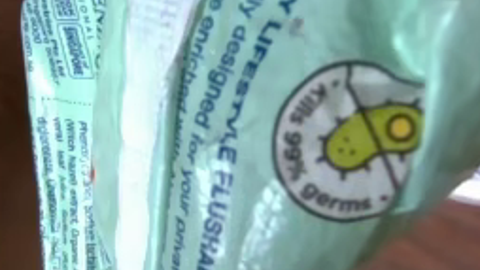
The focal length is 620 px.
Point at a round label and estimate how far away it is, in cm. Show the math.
Location: (348, 123)
Edges: (310, 212), (379, 67)
Apparent size = √((379 − 310)² + (212 − 67)²) = 161 px
True size ≈ 1.6 cm
Depth = focal length × true size ÷ apparent size = 620 × 1.6 ÷ 161 = 6.2 cm
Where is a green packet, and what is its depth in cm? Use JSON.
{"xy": [290, 57], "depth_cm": 6.1}
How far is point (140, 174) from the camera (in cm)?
7.5
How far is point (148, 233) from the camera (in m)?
0.072
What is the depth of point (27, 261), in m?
0.448
